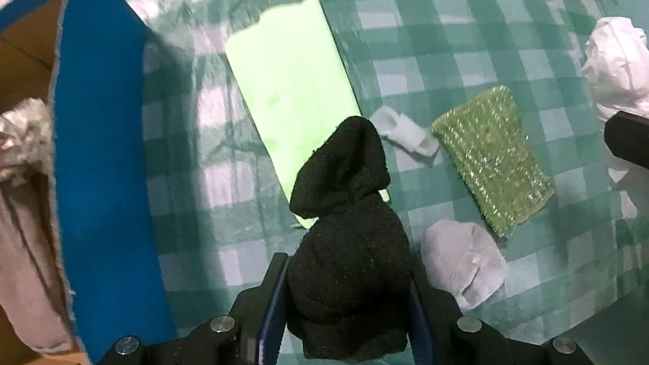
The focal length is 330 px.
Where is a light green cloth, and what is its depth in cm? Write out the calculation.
Position in the image: (292, 83)
Endpoints: (250, 115), (347, 76)
Span in pixels = sqrt((347 - 250)^2 + (115 - 76)^2) = 105 px
Real span ≈ 7.7 cm
Depth = focal length * real span / span in pixels = 330 * 7.7 / 105 = 24.2 cm
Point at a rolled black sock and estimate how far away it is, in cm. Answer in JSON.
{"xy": [345, 233], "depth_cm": 9.9}
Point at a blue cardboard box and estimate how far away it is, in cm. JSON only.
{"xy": [99, 158], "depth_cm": 15.7}
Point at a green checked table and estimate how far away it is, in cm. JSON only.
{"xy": [479, 3], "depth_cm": 25.8}
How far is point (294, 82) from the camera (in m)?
0.235
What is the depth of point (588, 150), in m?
0.249
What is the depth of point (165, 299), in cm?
21.1
